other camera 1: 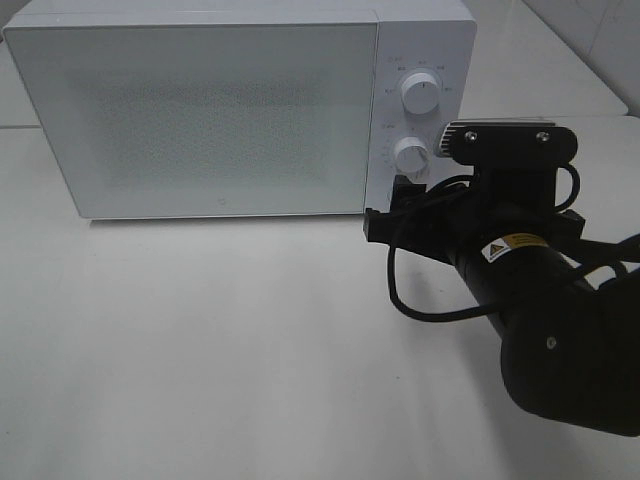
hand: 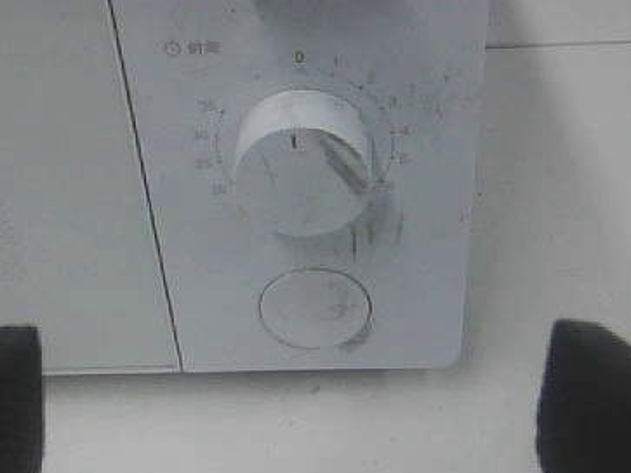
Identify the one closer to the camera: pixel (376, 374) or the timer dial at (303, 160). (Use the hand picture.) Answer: timer dial at (303, 160)
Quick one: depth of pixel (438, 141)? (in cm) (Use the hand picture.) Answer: 23.6
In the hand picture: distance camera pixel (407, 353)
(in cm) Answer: 29.2
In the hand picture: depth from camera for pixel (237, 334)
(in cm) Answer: 28.6
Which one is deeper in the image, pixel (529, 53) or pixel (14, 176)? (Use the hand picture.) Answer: pixel (529, 53)
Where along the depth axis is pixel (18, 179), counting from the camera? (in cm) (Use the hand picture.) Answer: 24.8
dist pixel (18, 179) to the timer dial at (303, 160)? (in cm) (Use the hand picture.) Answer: 8.7
